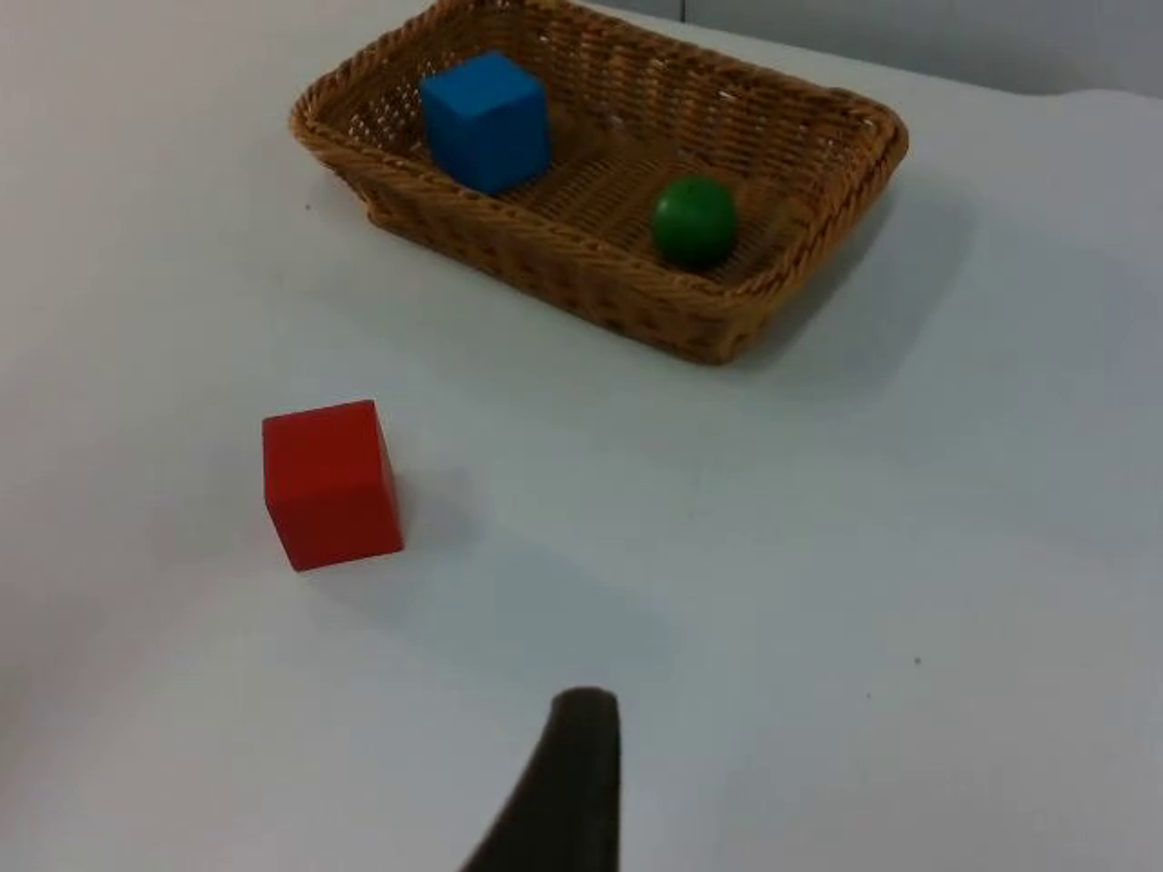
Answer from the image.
The cube at (331,485): how wide? Tell me briefly.
Something like 5.1cm.
Seen from the camera, which is farther off, the basket at (544,255) or the cube at (331,485)? Answer in a sentence.
That's the basket.
